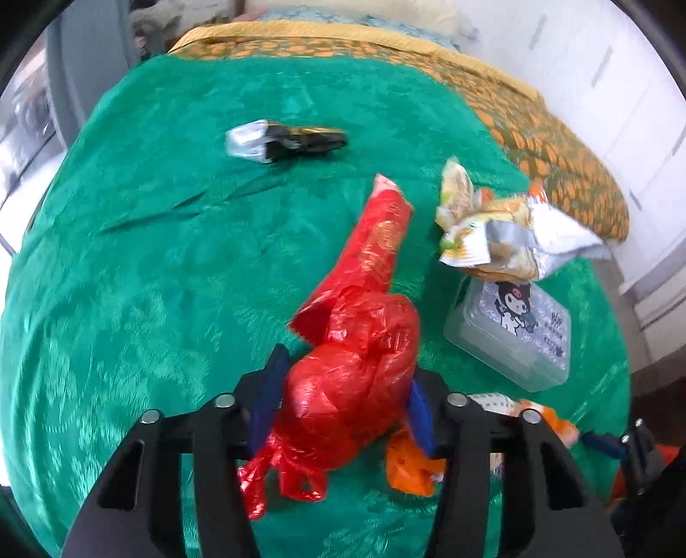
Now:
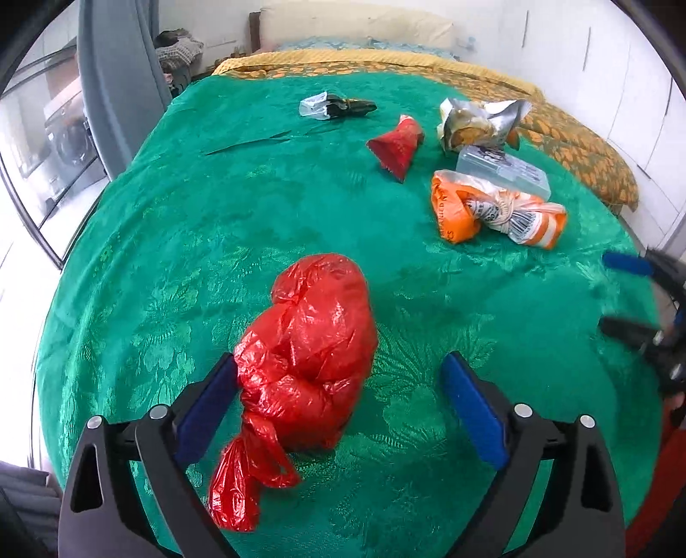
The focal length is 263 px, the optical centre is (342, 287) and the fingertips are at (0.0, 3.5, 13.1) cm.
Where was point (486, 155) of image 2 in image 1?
[506, 310]
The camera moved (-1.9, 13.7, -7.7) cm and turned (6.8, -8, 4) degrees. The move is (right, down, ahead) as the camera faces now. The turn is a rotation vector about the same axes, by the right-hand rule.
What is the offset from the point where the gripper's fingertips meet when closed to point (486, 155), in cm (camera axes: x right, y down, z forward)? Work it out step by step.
In image 1: (506, 310)
Lens distortion: too large to triangulate
Depth ~ 18.7 cm
Right of the camera ~ 12.8 cm
Down from the camera ~ -11.8 cm
From the fingertips = (right, down, depth) - fingertips = (12.8, -11.8, 18.7) - (0.0, 3.5, 13.1) = (12.8, -15.3, 5.6) cm
Would closing now pinch that exact spot? no
